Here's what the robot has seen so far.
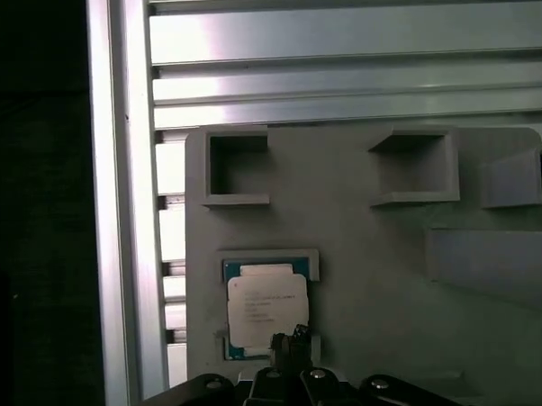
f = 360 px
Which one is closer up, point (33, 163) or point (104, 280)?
Point (104, 280).

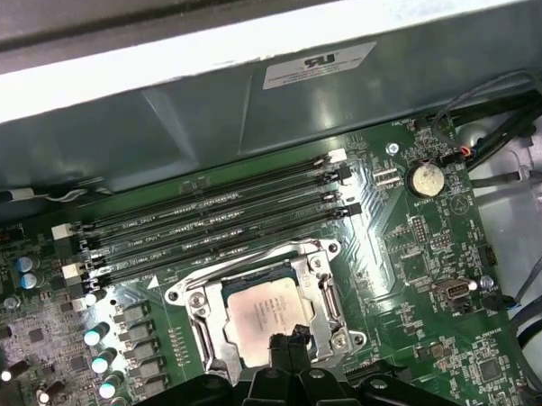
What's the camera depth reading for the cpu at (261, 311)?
Around 19.6 centimeters.

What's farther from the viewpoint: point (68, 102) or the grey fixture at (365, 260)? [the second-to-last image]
Point (68, 102).

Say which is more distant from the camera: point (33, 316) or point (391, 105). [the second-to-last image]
Point (33, 316).

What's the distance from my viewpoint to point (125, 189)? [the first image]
Around 21.4 centimeters.

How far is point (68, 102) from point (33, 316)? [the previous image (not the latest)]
Around 63.1 centimeters.

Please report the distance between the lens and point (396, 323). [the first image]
Around 21.0 centimeters.

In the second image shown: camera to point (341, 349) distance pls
Around 20.3 centimeters.

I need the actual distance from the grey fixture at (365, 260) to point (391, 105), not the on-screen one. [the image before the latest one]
Around 9.7 centimeters.

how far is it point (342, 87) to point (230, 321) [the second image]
Around 13.5 centimeters.

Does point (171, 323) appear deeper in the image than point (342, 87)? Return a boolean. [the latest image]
True

